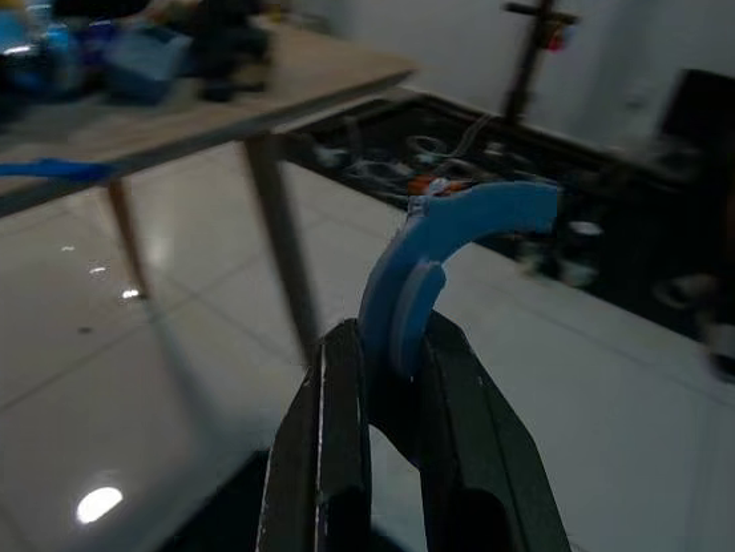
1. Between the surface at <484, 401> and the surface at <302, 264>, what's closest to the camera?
The surface at <484, 401>.
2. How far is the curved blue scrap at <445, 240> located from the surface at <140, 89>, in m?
0.399 m.
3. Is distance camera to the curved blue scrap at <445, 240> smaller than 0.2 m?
Yes.
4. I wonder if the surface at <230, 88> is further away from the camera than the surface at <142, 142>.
Yes.
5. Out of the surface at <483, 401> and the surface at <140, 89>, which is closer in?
The surface at <483, 401>.
